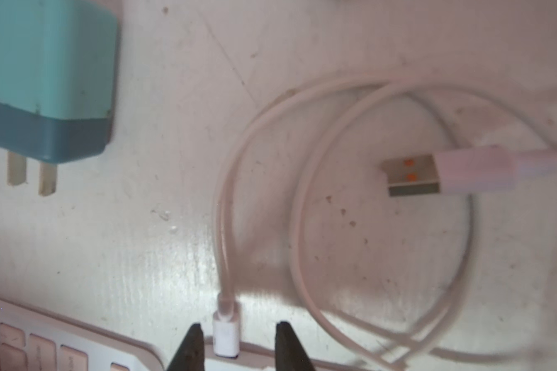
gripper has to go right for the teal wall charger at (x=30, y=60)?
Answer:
Nope
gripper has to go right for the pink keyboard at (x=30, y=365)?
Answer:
Nope
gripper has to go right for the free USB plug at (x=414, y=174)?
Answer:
Yep
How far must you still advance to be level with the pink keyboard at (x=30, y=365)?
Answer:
Approximately 2.2 centimeters.
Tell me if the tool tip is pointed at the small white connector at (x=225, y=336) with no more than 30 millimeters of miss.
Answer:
Yep
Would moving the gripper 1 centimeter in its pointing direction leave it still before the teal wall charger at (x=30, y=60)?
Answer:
Yep
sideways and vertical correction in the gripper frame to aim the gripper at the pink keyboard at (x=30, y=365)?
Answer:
10.6 centimeters to the left and 5.1 centimeters down.
